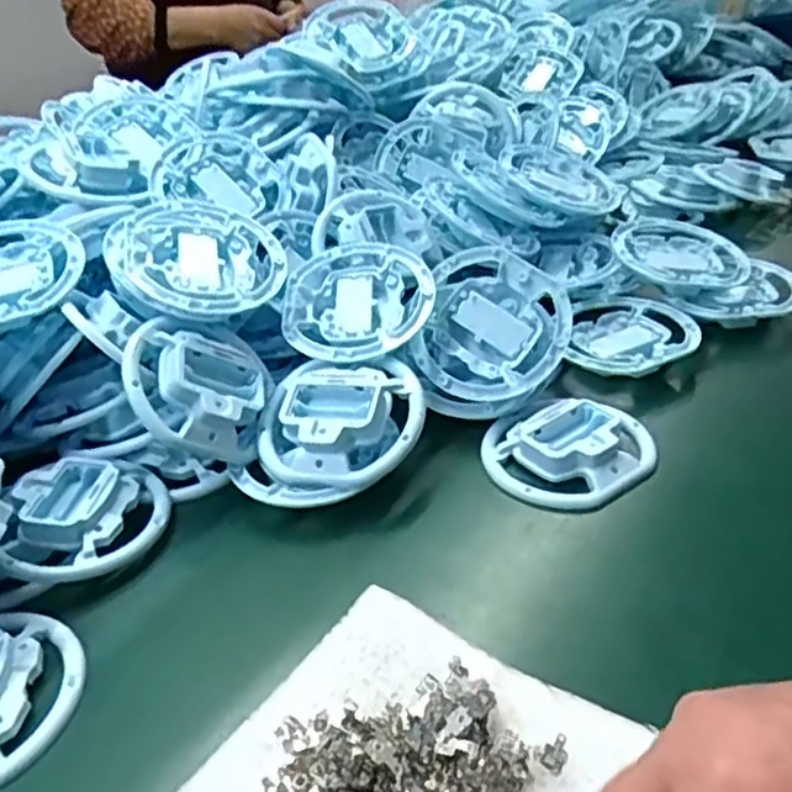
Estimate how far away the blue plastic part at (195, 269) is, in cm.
51.0
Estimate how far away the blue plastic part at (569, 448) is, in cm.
47.9
